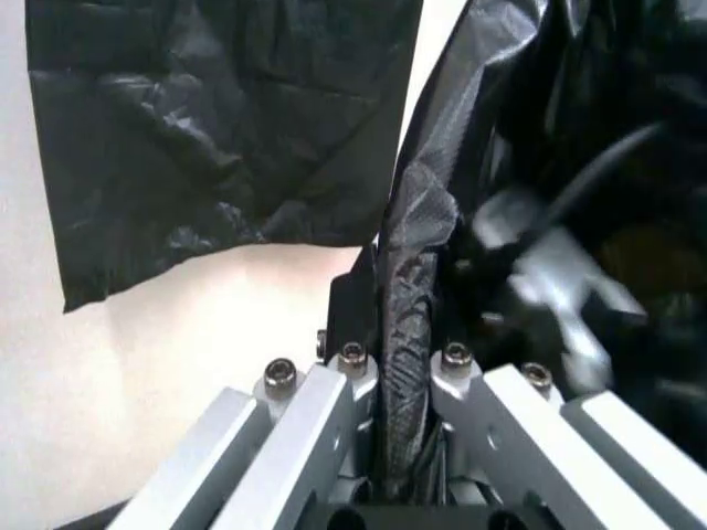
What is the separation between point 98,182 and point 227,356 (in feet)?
0.749

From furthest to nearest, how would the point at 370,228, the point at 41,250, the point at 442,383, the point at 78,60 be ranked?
the point at 370,228 → the point at 41,250 → the point at 78,60 → the point at 442,383

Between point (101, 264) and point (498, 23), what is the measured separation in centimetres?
28.3

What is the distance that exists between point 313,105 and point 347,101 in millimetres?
36

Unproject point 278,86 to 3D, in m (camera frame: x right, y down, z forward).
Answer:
(-0.065, -0.127, 0.331)

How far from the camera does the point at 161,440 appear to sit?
0.432 meters

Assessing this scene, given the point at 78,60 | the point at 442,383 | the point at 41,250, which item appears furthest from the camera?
the point at 41,250

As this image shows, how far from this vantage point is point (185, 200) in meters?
0.313

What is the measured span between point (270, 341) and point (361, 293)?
36.7cm

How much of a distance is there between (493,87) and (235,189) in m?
0.284

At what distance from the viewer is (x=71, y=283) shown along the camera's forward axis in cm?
24.9

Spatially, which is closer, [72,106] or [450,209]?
[450,209]

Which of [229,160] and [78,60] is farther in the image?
[229,160]

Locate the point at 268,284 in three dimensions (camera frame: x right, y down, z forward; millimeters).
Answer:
(-96, 14, 432)

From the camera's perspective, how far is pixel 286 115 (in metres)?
0.343

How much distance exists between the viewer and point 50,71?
0.204 m

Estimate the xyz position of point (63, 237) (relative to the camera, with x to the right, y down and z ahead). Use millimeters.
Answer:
(-190, -15, 237)

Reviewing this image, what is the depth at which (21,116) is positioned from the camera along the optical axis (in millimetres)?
279

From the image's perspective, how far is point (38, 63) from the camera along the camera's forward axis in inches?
7.77

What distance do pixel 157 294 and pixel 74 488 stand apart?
0.198 m

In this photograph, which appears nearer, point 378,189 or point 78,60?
point 78,60

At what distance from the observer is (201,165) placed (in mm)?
316

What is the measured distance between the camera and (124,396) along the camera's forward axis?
392 mm
